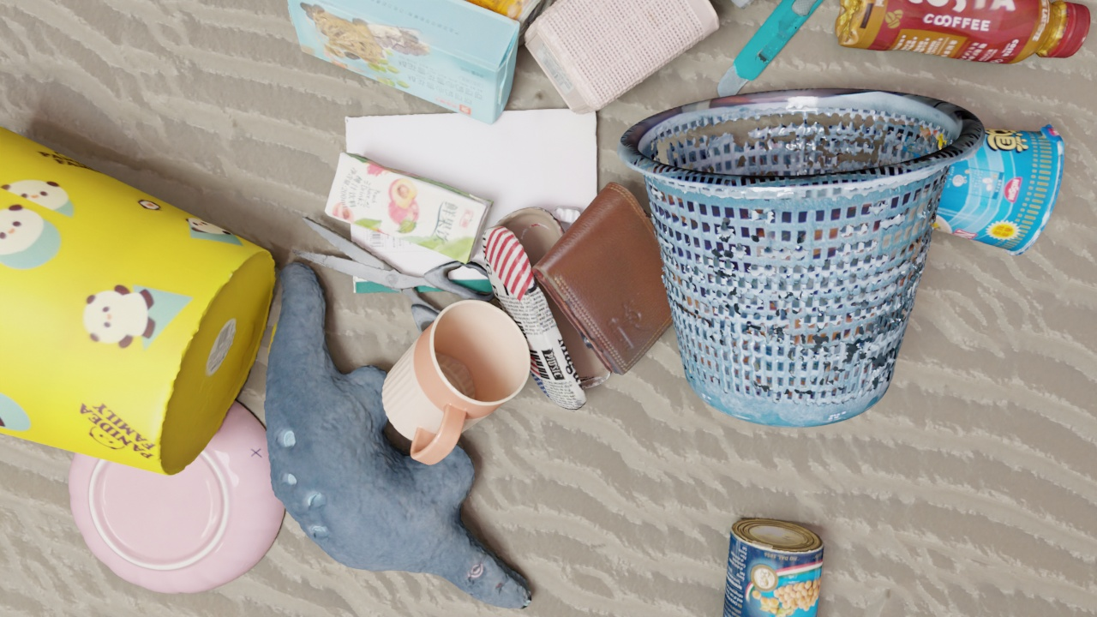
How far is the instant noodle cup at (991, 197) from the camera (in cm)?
60.4
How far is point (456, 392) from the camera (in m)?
0.565
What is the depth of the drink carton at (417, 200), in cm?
63.2
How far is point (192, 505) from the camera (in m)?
0.661
